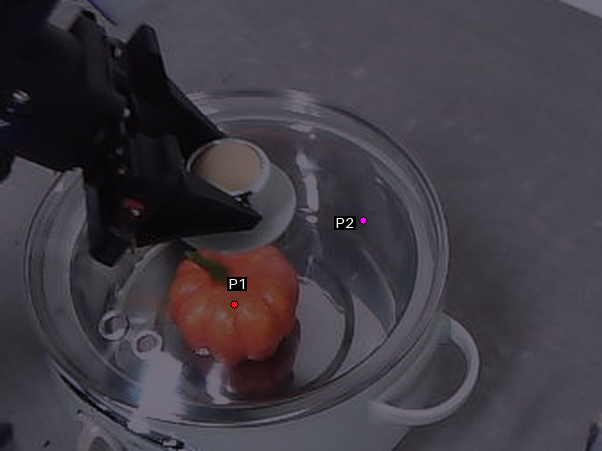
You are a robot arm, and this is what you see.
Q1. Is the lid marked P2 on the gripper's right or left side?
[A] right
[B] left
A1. A

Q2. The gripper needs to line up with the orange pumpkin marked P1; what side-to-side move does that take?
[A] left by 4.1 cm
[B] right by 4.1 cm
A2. A

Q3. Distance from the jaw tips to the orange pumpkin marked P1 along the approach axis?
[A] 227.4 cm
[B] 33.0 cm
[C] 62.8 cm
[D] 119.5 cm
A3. B

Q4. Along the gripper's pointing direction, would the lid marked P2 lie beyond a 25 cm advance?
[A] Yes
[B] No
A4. A

